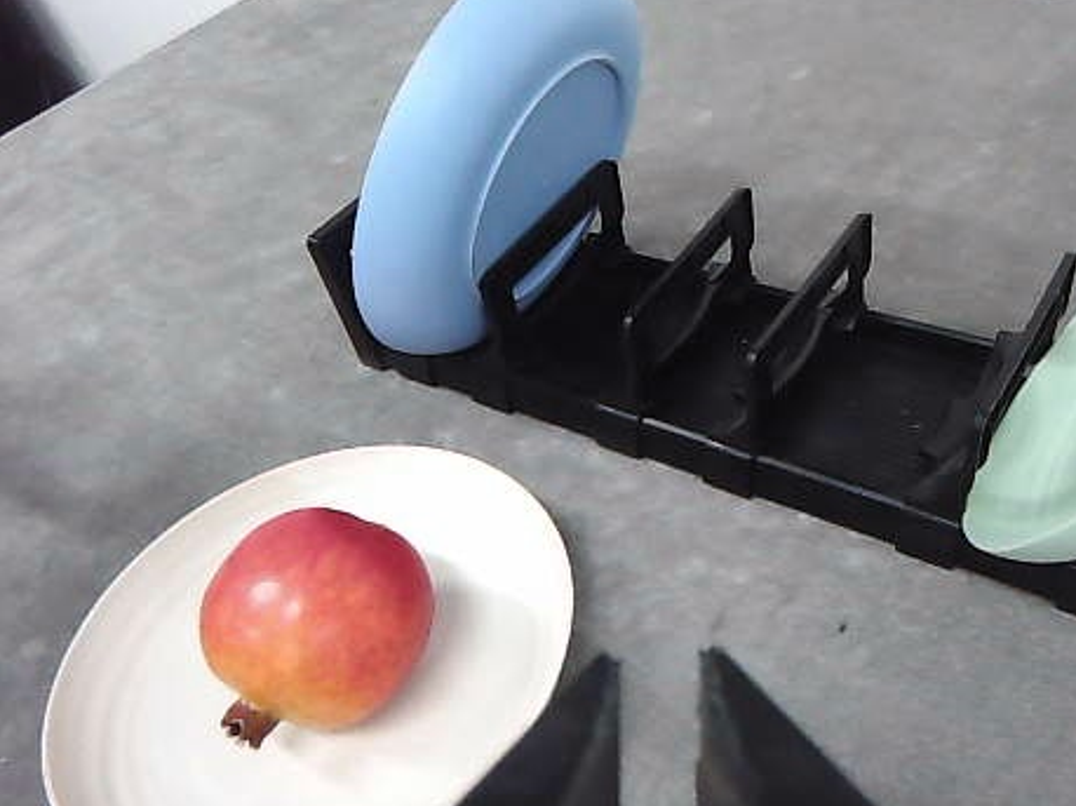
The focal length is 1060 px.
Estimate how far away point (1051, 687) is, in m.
0.376
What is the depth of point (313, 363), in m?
0.571
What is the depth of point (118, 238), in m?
0.692
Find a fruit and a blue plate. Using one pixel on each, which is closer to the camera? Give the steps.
Fruit: at (315, 619), depth ~ 36.4 cm
Blue plate: at (520, 95), depth ~ 42.2 cm
Compare the depths: 36.4 < 42.2
Closer to the camera: fruit
